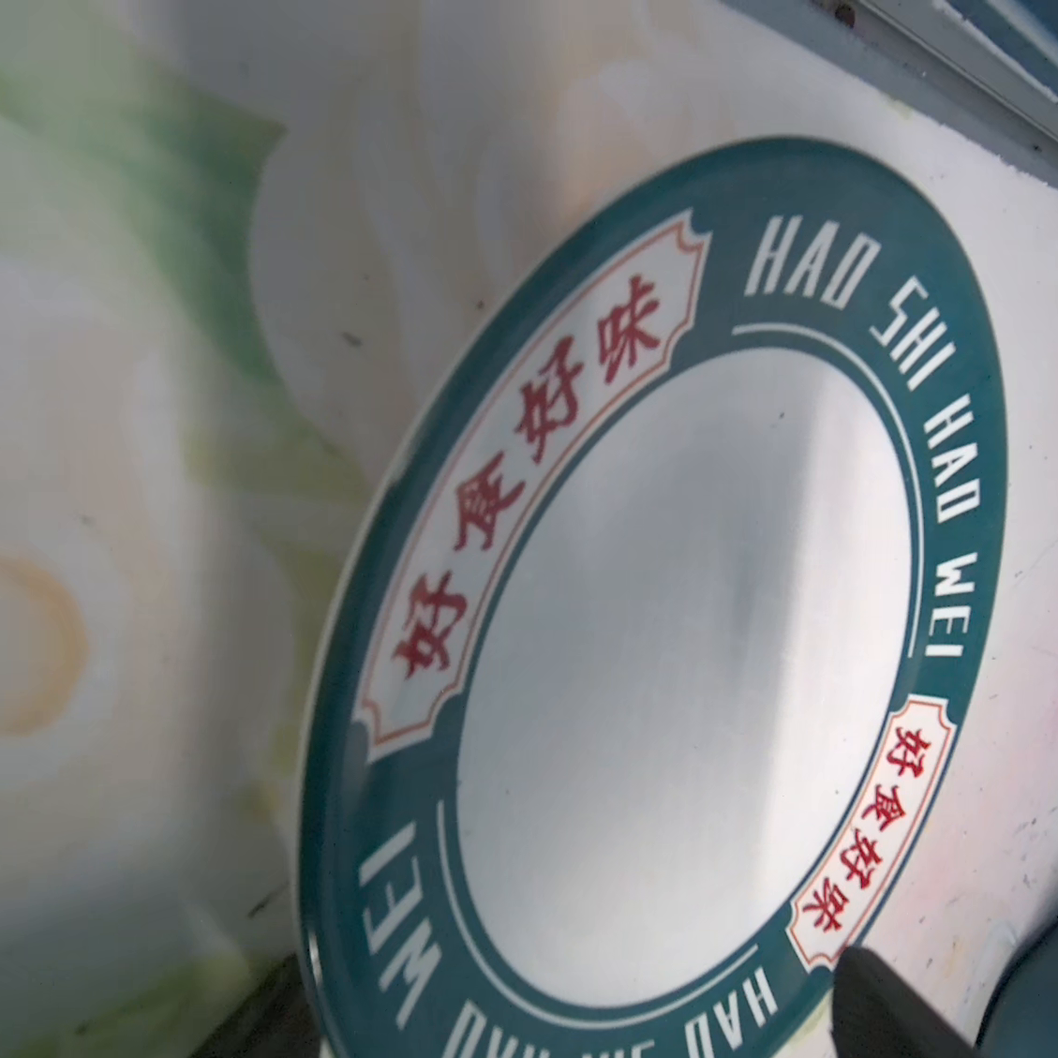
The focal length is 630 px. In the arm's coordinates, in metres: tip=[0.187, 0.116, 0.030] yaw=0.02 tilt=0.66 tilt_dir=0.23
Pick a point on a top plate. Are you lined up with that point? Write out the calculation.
Top plate: pixel (657, 634)
Spot straight below the gripper: (502, 902)
Gap right in the picture ≈ 0.039 m
Gap up in the picture ≈ 0.035 m
Picture right, in the arm's axes = (cos(yaw), sin(yaw)) = (cos(0.02), sin(0.02)) = (1.000, 0.020)
Picture up, in the arm's axes = (-sin(yaw), cos(yaw)) = (-0.020, 1.000)
Move = gap right × picture right + gap up × picture up = 0.039 × (1.000, 0.020) + 0.035 × (-0.020, 1.000) = (0.038, 0.036) m
Target = tip + move = (0.187, 0.116) + (0.038, 0.036) = (0.225, 0.152) m
Length of the move = √(0.038² + 0.036²) = 0.052 m
Lined up (within 0.02 m)? 0.052 ≥ 0.02, so no
